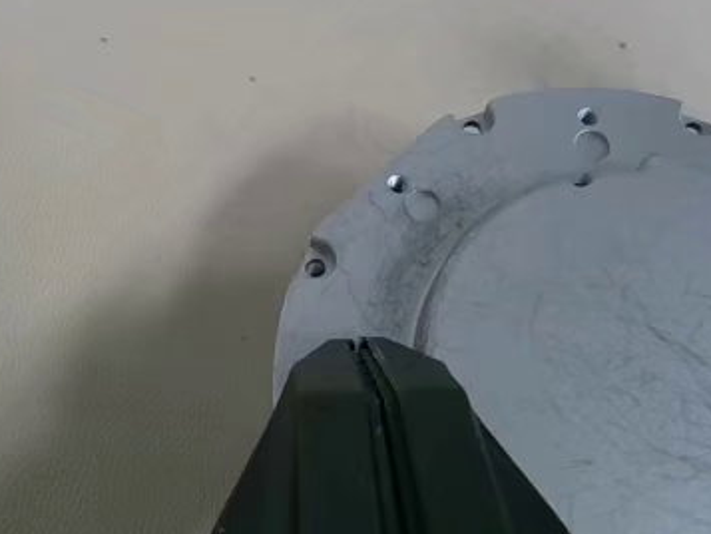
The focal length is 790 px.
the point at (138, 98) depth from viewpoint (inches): 6
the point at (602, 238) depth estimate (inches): 4
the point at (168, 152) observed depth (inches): 6
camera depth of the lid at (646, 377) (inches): 4
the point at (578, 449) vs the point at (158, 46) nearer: point at (578, 449)
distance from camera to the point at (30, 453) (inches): 4
